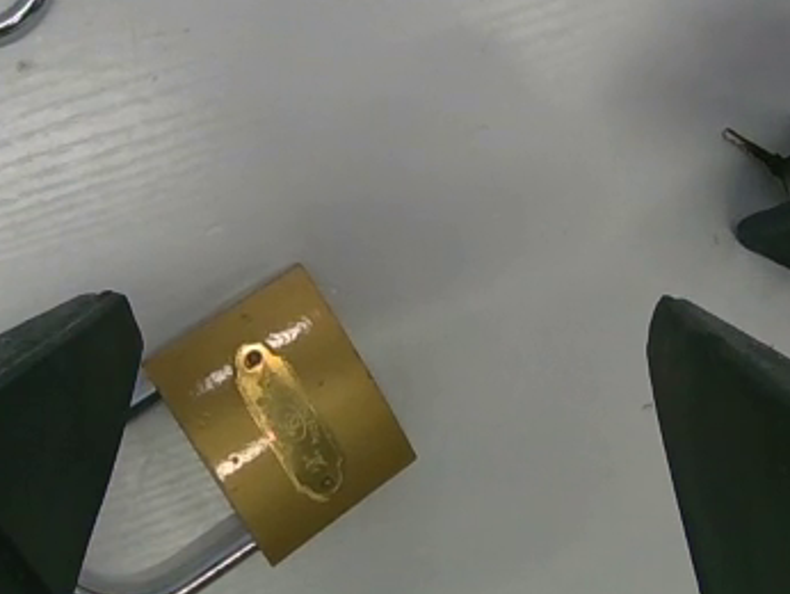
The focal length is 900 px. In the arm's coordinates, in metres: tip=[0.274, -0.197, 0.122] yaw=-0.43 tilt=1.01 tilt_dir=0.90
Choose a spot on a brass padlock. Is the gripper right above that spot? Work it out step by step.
Brass padlock: pixel (277, 403)
Going straight down, the gripper lands at: (269, 295)
Offset right in the picture ≈ 0.001 m
Offset up in the picture ≈ -0.029 m
Picture right, in the arm's axes = (cos(yaw), sin(yaw)) = (cos(-0.43), sin(-0.43)) = (0.909, -0.417)
Picture up, in the arm's axes = (-sin(yaw), cos(yaw)) = (0.417, 0.909)
Move = offset right * picture right + offset up * picture up = 0.001 * (0.909, -0.417) + (-0.029) * (0.417, 0.909) = (-0.011, -0.027) m
Target = tip + move = (0.274, -0.197) + (-0.011, -0.027) = (0.263, -0.224) m
Distance to move = sqrt((-0.011)^2 + (-0.027)^2) = 0.029 m
Lined up (within 0.02 m)? 0.029 >= 0.02, so no
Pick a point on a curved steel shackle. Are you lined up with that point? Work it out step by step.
Curved steel shackle: pixel (7, 26)
Going straight down, the gripper lands at: (269, 295)
Offset right in the picture ≈ -0.069 m
Offset up in the picture ≈ 0.069 m
Picture right, in the arm's axes = (cos(yaw), sin(yaw)) = (cos(-0.43), sin(-0.43)) = (0.909, -0.417)
Picture up, in the arm's axes = (-sin(yaw), cos(yaw)) = (0.417, 0.909)
Move = offset right * picture right + offset up * picture up = -0.069 * (0.909, -0.417) + 0.069 * (0.417, 0.909) = (-0.034, 0.091) m
Target = tip + move = (0.274, -0.197) + (-0.034, 0.091) = (0.240, -0.106) m
Distance to move = sqrt((-0.034)^2 + 0.091^2) = 0.097 m
Lined up (within 0.02 m)? 0.097 >= 0.02, so no
